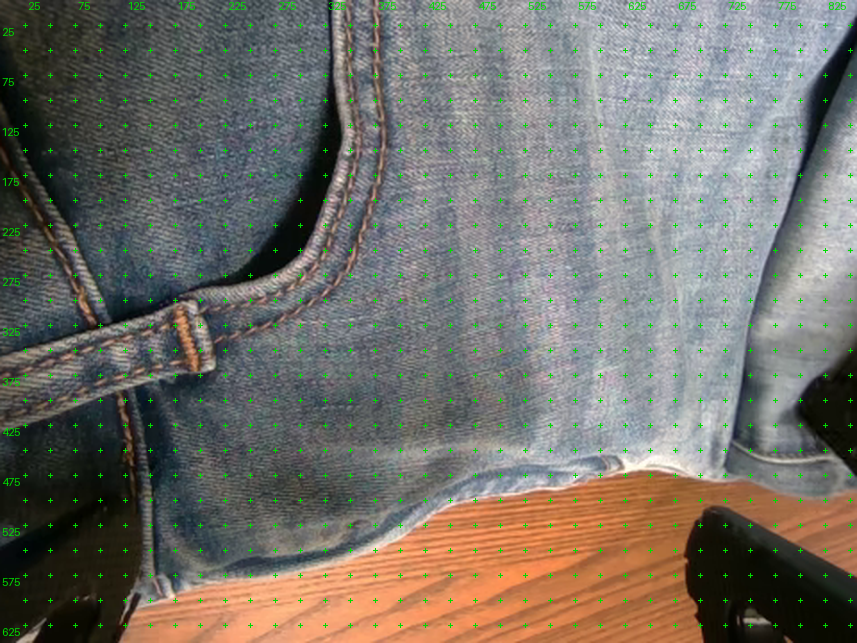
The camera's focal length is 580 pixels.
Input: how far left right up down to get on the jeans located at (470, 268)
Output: right: 1.3 centimeters and up: 2.5 centimeters
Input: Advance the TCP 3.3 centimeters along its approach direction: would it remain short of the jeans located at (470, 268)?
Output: yes
